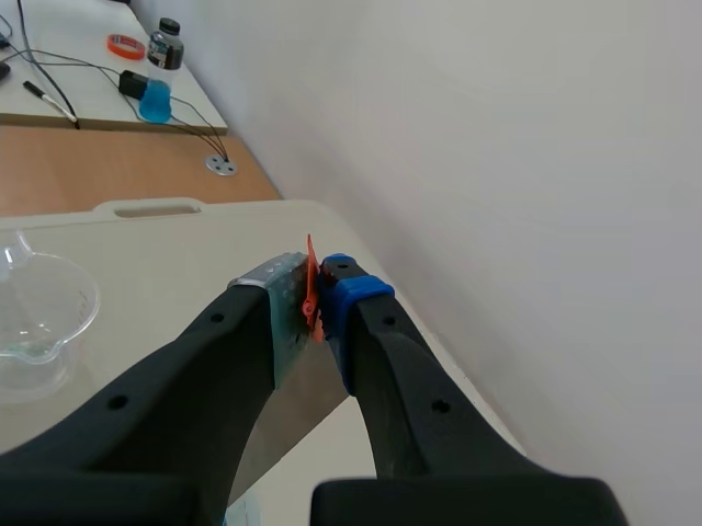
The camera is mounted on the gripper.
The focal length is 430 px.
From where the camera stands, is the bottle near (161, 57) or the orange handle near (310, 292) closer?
orange handle
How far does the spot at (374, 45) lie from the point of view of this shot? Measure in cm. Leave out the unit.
74.9
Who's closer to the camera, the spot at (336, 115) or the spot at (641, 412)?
spot at (641, 412)
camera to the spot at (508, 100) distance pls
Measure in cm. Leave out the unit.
59.9
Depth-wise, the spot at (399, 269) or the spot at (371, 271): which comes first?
spot at (371, 271)
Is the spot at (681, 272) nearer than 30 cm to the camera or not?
no
